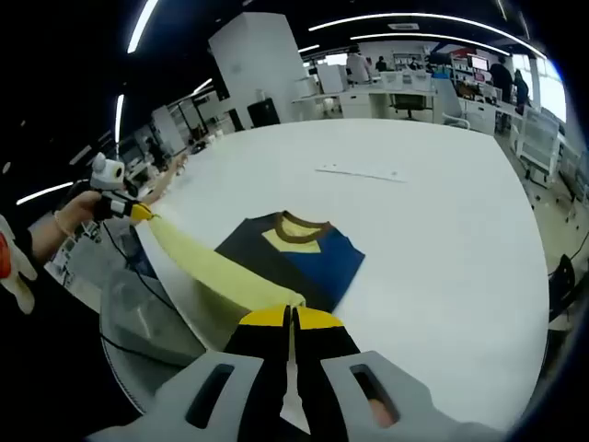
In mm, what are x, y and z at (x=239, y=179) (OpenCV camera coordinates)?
(-214, -171, 771)

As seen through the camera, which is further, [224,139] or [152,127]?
[152,127]

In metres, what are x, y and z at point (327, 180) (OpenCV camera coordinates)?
(0.105, -0.118, 0.564)

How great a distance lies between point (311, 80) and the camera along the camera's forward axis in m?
2.192

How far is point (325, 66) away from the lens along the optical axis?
1.893 metres

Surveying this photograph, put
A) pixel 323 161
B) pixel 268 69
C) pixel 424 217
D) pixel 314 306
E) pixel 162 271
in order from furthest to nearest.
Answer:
pixel 268 69 > pixel 323 161 > pixel 162 271 > pixel 424 217 > pixel 314 306

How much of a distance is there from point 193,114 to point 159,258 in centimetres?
599.9

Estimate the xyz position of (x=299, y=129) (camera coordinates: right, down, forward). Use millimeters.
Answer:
(47, -546, 1077)

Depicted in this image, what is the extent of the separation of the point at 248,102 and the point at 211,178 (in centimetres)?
270.9

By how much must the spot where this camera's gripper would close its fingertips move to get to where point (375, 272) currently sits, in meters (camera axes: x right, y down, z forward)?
(0.134, 0.034, 0.179)

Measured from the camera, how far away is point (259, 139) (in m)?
1.172

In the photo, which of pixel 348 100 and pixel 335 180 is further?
pixel 348 100

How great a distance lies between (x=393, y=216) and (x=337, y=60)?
5292 millimetres

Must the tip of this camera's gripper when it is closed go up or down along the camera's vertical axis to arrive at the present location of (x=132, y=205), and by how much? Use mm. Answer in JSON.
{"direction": "up", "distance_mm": 86}

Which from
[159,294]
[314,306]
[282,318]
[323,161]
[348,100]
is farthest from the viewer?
[348,100]

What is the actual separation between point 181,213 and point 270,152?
49.8 cm

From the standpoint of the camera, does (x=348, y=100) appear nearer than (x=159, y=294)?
No

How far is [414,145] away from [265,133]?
989mm

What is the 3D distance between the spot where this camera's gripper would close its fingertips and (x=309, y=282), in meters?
0.211

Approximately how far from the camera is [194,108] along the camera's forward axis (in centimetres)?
470.1

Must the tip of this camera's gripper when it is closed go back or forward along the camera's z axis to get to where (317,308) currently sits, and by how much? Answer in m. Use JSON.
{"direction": "forward", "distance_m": 0.159}

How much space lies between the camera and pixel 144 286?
39.4 cm

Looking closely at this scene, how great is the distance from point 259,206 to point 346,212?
0.253m

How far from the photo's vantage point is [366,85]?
2.185 meters

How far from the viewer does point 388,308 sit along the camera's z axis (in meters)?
0.251

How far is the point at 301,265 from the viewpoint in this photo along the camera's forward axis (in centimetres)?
36.4

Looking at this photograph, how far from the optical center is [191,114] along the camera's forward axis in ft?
15.608
